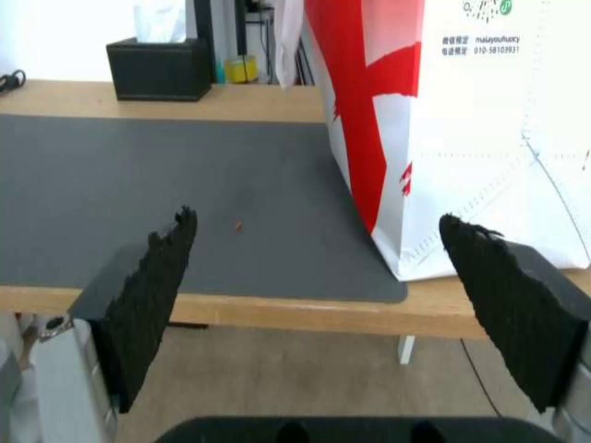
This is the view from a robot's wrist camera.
**Length of the straight line joining the point at [468, 62] and the point at [255, 244]? Measure in mm. No need to be exact.**
255

**I'd like the distance from the camera to the point at [469, 370]. Measure in mm. No need to be exact.**
1248

**What's the distance from my viewpoint to the point at [353, 103]? Measure in mm. No need to be exact.**
295

**Given 1200 millimetres, is the point at [159, 120] nearer the camera than that?**
yes

**Seen from the camera, which is farther off, the point at [423, 294] or the point at [255, 244]?**
point at [255, 244]

